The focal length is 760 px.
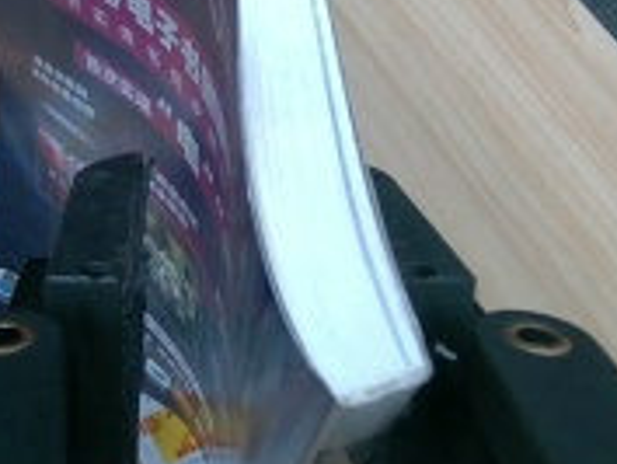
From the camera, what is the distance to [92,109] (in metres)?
0.180

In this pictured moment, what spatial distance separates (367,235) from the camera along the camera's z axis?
0.069 m

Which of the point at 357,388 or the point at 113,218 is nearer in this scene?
the point at 357,388

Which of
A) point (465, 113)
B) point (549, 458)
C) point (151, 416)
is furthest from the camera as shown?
point (465, 113)

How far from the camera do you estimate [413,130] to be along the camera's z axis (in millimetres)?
416

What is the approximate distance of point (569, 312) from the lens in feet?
1.305

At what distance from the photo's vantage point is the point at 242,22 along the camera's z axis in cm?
7.5

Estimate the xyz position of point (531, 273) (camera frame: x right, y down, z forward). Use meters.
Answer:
(0.106, 0.019, 0.401)

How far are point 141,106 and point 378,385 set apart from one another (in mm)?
114

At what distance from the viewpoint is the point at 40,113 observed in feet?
0.648

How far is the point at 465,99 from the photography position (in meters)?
0.431

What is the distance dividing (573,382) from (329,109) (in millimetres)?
31

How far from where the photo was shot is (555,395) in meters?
0.067

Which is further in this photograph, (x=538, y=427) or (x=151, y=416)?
(x=151, y=416)

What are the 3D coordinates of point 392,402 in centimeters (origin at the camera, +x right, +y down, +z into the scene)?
(0.6, 1.4, 6.6)

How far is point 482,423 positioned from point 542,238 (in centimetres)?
35.3

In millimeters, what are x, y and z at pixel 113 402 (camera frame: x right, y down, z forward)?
(-19, 17, 73)

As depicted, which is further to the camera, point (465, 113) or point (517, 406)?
point (465, 113)

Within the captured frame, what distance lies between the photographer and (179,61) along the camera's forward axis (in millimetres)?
135

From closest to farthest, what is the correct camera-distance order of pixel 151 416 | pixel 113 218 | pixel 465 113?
pixel 113 218
pixel 151 416
pixel 465 113

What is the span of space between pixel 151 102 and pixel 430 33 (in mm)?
315

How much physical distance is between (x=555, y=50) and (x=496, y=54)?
3.6cm

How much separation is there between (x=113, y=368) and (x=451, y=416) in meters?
0.033
